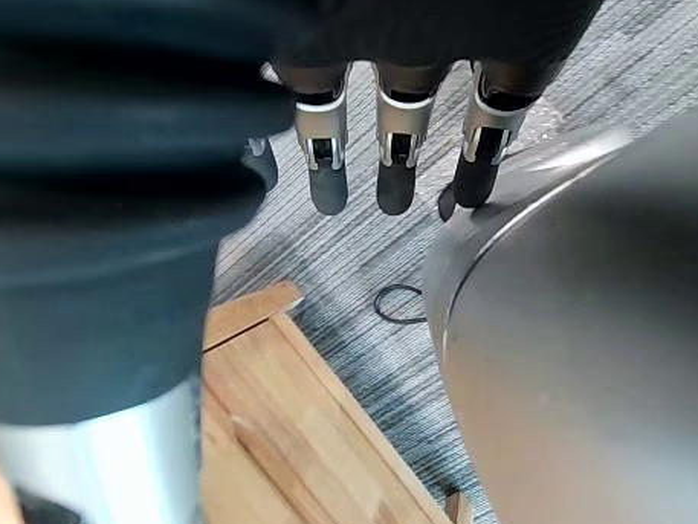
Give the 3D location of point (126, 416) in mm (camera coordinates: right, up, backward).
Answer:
(-30, -21, -61)

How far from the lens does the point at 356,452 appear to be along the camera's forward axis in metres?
0.541

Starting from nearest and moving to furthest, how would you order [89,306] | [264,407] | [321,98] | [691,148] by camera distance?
[89,306] < [691,148] < [321,98] < [264,407]

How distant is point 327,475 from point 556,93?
49.8cm

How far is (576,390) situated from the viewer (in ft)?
0.311

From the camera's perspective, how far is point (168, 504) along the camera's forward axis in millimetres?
71

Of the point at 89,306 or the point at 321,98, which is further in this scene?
the point at 321,98

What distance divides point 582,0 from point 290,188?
1.931ft

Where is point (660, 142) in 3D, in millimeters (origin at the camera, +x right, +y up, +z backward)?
(68, 26, -102)

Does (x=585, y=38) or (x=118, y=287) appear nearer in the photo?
(x=118, y=287)

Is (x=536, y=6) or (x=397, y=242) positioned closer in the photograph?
(x=536, y=6)

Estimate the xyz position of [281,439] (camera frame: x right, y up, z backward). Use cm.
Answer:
(-6.8, -18.0, -45.6)

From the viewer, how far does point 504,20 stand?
0.236 ft

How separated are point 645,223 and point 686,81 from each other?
21.32 inches

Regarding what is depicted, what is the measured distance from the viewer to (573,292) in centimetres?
10.3

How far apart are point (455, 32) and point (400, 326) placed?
1.943 feet

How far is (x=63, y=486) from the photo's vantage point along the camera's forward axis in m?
0.062

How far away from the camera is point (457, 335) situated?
13.5cm

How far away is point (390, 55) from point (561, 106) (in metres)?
0.541

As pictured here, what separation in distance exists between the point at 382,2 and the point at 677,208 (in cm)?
7.0

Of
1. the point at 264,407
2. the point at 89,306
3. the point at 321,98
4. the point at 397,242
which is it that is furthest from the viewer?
the point at 397,242

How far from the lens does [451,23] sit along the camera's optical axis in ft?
0.235

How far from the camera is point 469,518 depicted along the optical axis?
0.638 meters
